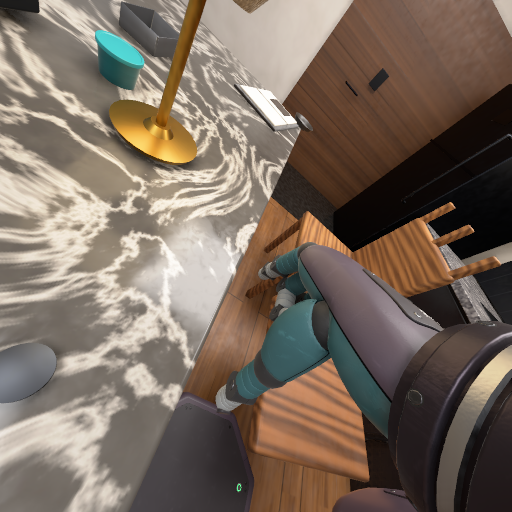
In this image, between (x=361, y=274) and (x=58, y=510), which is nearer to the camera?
(x=361, y=274)

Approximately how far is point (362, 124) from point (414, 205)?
129.1 centimetres

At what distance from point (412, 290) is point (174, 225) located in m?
1.085

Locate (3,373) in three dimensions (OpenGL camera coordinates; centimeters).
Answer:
(-25.6, -11.9, -20.9)

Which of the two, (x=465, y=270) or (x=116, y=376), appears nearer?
(x=116, y=376)

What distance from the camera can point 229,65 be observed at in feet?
3.761

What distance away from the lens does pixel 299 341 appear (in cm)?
9.3

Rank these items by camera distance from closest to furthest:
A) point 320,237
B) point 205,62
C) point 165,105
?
point 165,105 → point 205,62 → point 320,237

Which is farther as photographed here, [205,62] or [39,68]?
[205,62]

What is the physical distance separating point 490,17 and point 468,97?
0.568m

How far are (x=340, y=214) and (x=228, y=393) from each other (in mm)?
3065

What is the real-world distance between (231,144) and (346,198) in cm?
284.3

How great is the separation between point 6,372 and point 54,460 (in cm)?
10.2

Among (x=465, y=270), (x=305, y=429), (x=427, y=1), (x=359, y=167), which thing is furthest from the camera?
(x=359, y=167)

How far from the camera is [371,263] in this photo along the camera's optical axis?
1.288m

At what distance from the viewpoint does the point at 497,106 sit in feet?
5.846

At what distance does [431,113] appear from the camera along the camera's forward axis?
2257 mm

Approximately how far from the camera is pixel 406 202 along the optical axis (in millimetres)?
1971

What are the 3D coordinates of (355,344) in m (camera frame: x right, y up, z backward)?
(0.035, -0.031, -0.073)

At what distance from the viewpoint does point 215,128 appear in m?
0.723

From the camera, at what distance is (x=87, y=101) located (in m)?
0.451

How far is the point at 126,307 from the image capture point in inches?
12.23

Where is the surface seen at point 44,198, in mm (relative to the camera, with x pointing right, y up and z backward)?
(-324, 88, -315)
